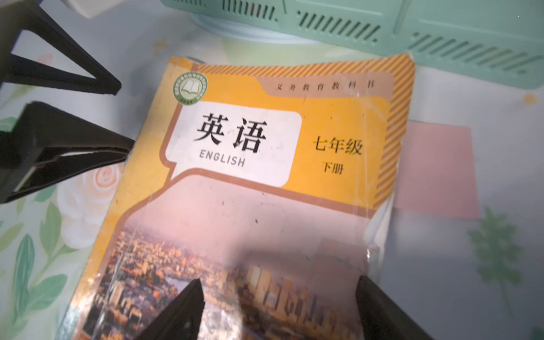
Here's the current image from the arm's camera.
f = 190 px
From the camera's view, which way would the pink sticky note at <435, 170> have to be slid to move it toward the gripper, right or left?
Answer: Left
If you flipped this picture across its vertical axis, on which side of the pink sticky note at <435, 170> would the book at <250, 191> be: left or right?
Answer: Right
